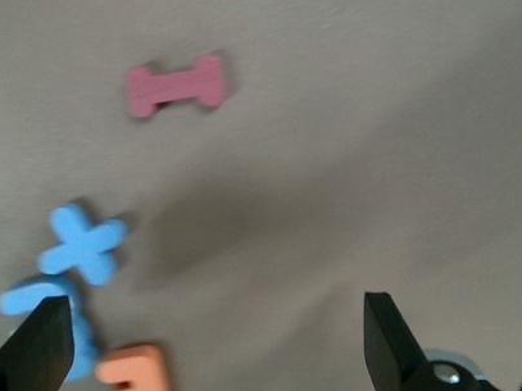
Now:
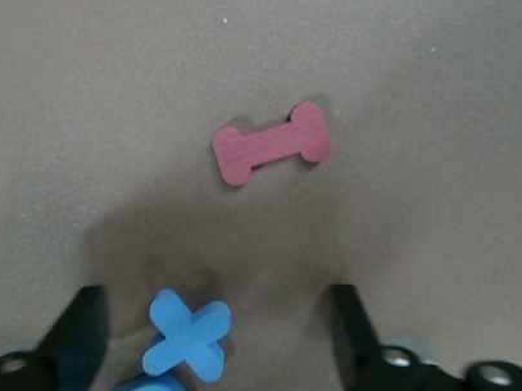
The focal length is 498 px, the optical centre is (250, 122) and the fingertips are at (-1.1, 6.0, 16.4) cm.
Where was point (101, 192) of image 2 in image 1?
[24, 111]
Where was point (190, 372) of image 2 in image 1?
[81, 275]
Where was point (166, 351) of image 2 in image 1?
[62, 255]
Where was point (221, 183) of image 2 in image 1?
[128, 115]
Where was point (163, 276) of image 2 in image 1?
[70, 190]
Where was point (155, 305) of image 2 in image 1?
[57, 213]
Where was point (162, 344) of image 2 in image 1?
[60, 248]
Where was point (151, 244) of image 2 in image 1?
[62, 160]
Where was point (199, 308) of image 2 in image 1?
[99, 221]
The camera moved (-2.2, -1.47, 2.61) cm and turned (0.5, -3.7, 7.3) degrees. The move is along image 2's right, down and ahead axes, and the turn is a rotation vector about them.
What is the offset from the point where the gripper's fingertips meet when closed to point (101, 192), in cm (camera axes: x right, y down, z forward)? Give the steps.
Match in image 1: (24, 111)
Lens distortion: small
Without the rotation = (24, 111) rotated by (-0.5, 3.7, -7.3) degrees = (62, 142)
Disparity in y = 142 − 192 = -50 px
Pixels from centre = 142 − 122 = 20 px
Depth = (focal length × move down − pixels from centre × move ahead) / disparity = (498 × (-1.47) − 20 × 2.61) / (-50) = (-732.06 − 52.2) / (-50) = -784.26 / (-50) = 15.7 cm
Right of the camera = (x − centre x) × depth / focal length = (101 − 250) × 15.7 / 498 = -4.7 cm
Down from the camera = (y − centre y) × depth / focal length = (192 − 122) × 15.7 / 498 = 2.2 cm
From the fingertips = (right, down, depth) − fingertips = (-4.7, 2.2, 15.7) − (-1.1, 6.0, 16.4) = (-3.6, -3.8, -0.7) cm
Would the fingertips close on that exact spot? no
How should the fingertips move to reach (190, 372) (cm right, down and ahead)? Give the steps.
Match in image 1: (81, 275)
Lens distortion: small
Without the rotation = (81, 275) rotated by (-0.5, 3.7, -7.3) degrees = (136, 295)
Disparity in y = 295 − 372 = -77 px
Pixels from centre = 295 − 122 = 173 px
Depth = (focal length × move down − pixels from centre × move ahead) / disparity = (498 × (-1.47) − 173 × 2.61) / (-77) = (-732.06 − 451.53) / (-77) = -1183.59 / (-77) = 15.4 cm
Right of the camera = (x − centre x) × depth / focal length = (190 − 250) × 15.4 / 498 = -1.9 cm
Down from the camera = (y − centre y) × depth / focal length = (372 − 122) × 15.4 / 498 = 7.7 cm
From the fingertips = (right, down, depth) − fingertips = (-1.9, 7.7, 15.4) − (-1.1, 6.0, 16.4) = (-0.8, 1.7, -1.0) cm
Would the fingertips close on that exact spot? maybe
